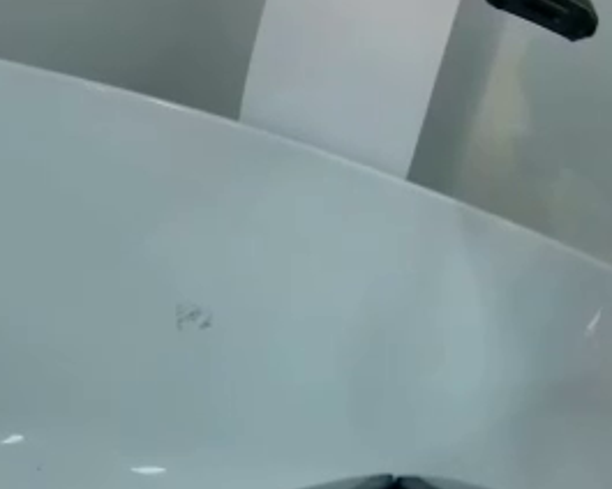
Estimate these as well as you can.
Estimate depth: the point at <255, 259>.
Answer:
36.6 centimetres
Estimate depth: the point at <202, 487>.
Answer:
35.8 centimetres
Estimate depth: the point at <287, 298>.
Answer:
37.2 centimetres
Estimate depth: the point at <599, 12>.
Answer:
44.7 centimetres
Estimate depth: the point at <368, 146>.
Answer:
39.6 centimetres
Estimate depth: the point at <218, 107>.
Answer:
54.4 centimetres
